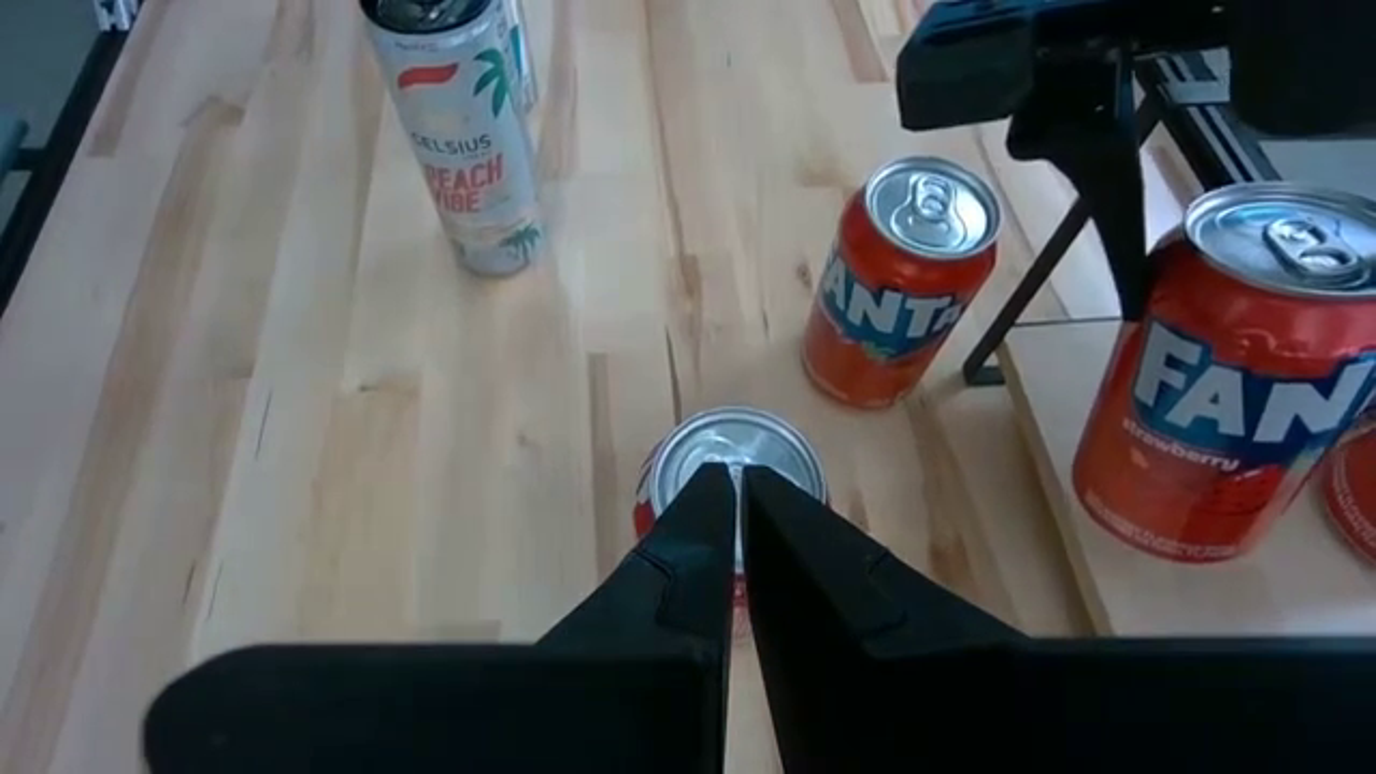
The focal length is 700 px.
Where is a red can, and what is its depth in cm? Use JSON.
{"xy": [1235, 390], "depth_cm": 19.7}
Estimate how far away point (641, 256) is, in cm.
41.4
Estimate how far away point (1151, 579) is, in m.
0.282
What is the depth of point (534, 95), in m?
0.475
